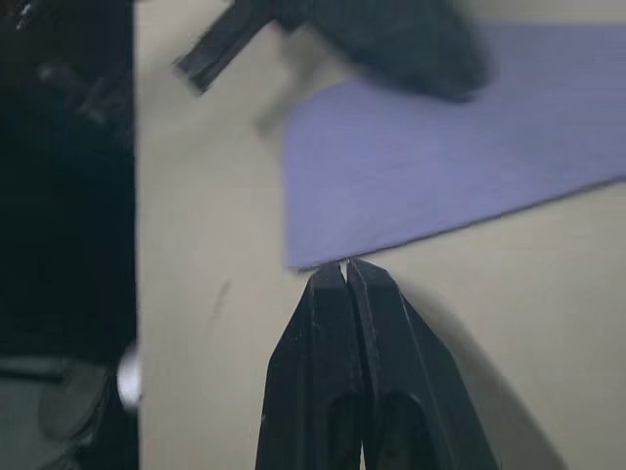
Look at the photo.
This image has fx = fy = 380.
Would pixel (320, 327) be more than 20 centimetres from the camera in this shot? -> No
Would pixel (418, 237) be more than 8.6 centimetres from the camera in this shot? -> Yes
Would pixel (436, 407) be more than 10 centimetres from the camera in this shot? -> No
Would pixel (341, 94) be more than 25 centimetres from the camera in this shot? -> No
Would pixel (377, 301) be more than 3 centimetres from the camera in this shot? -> Yes
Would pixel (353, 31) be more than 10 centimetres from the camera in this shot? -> Yes
